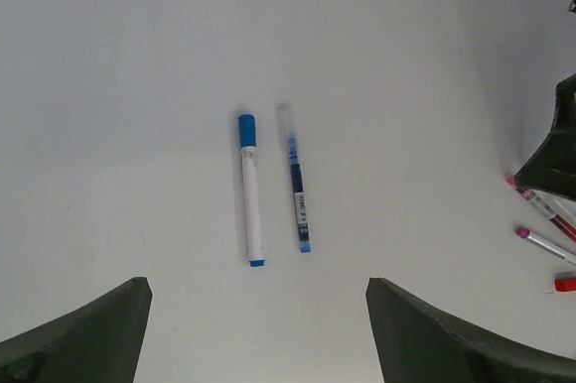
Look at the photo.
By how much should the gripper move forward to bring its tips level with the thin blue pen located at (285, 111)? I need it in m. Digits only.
0.260
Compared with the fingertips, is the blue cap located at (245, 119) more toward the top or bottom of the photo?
top
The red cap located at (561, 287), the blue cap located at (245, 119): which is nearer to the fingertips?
blue cap
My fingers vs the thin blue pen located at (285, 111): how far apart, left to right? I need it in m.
0.028 to the right
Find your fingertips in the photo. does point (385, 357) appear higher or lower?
lower
